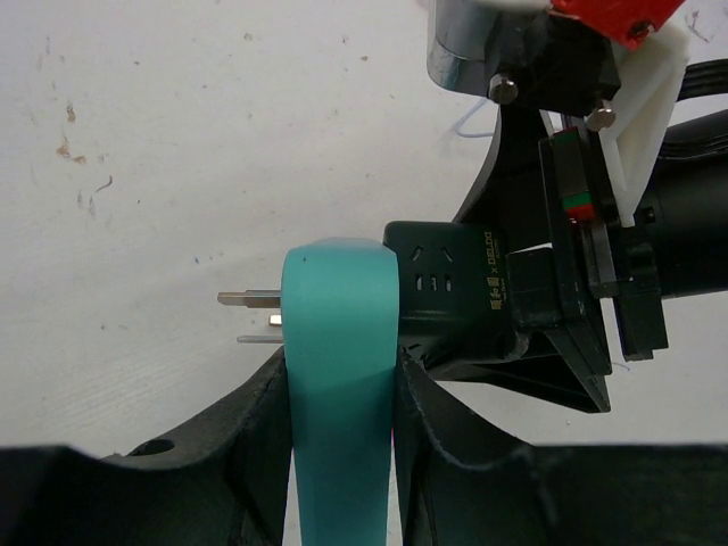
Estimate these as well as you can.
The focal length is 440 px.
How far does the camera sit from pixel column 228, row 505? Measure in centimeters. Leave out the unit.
6.8

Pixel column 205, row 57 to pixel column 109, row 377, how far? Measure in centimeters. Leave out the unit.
27.5

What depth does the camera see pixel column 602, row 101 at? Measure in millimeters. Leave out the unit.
103

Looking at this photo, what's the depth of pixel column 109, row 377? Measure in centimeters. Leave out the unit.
29.8

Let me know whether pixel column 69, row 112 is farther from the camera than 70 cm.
No.

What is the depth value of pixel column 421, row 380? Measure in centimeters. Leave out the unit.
10.8

